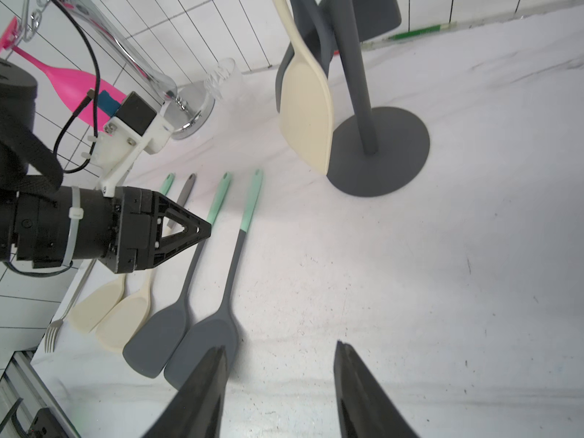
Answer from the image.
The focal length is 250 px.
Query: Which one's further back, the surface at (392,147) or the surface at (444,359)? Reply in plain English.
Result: It would be the surface at (392,147).
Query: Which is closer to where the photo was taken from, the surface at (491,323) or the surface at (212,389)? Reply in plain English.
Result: Going with the surface at (212,389).
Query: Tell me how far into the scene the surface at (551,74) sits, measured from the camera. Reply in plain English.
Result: About 301mm from the camera.
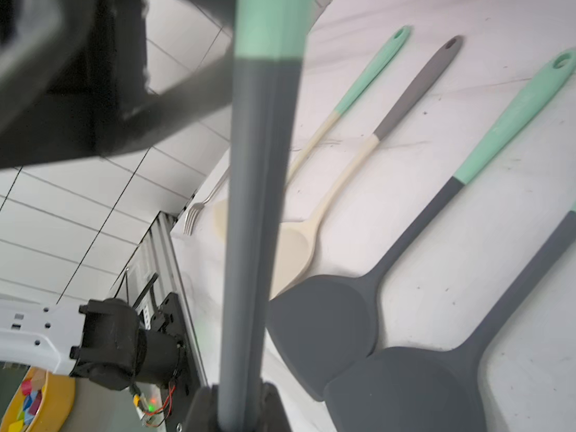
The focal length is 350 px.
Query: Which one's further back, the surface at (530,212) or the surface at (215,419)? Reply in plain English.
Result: It would be the surface at (530,212).
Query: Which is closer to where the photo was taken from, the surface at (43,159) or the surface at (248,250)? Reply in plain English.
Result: Going with the surface at (248,250).
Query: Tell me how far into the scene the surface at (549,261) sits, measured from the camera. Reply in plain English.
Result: About 256mm from the camera.
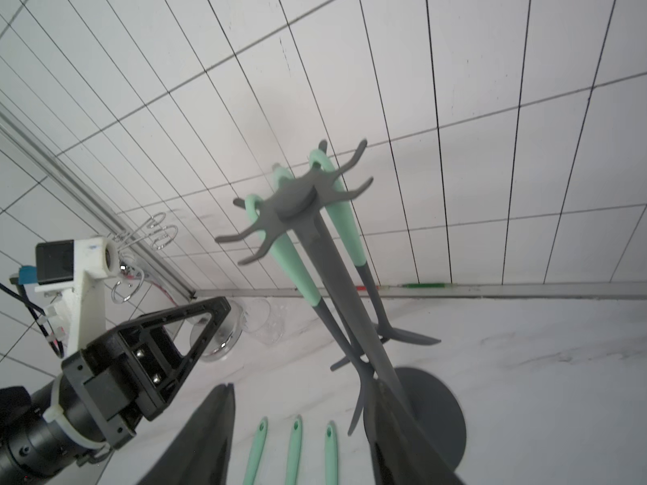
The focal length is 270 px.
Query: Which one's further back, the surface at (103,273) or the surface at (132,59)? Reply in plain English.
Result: It would be the surface at (132,59).
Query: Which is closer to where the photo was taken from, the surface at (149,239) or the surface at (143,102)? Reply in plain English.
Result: Going with the surface at (143,102).
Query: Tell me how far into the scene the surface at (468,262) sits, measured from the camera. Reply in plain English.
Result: About 507mm from the camera.
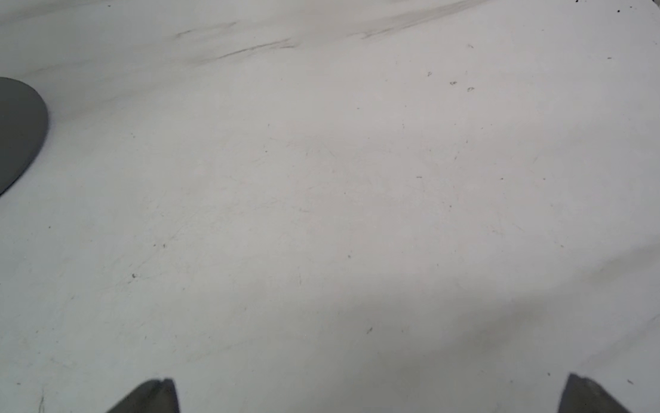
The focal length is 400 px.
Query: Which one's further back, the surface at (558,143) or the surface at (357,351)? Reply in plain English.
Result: It would be the surface at (558,143).
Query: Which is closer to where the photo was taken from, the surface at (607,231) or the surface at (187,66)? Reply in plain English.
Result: Going with the surface at (607,231).
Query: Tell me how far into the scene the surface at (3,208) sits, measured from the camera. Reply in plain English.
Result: About 241mm from the camera.
